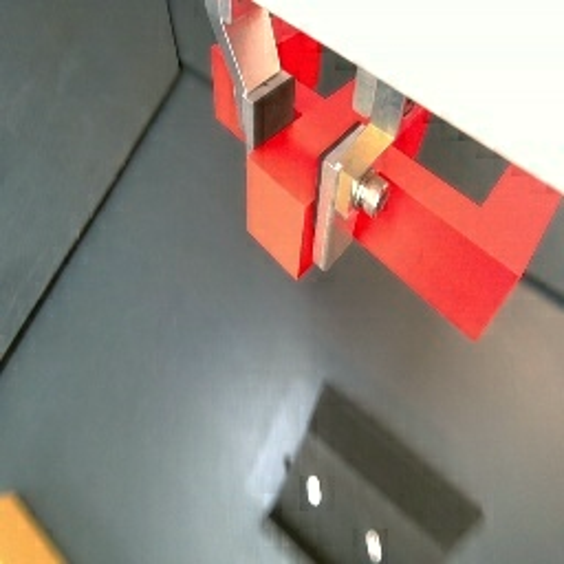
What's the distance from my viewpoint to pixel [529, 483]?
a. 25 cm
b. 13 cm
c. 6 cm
a

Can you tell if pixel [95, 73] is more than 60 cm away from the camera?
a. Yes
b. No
b

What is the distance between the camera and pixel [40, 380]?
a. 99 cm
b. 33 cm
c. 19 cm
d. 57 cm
b

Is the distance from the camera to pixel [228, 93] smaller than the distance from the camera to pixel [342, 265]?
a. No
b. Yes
b

